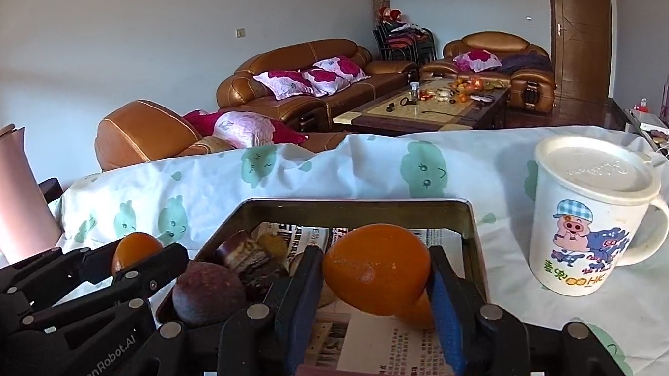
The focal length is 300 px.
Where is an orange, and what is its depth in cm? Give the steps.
Pixel: (377, 268)
Opposite edges: (335, 243), (422, 291)
Apparent size = √((422 - 335)² + (291 - 243)²) = 99 px
Real size ≈ 3.6 cm
Distance = focal length · real size / apparent size = 300 · 3.6 / 99 = 10.9 cm
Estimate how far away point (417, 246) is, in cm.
10.6
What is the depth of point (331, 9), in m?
3.40
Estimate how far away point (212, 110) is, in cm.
240.7
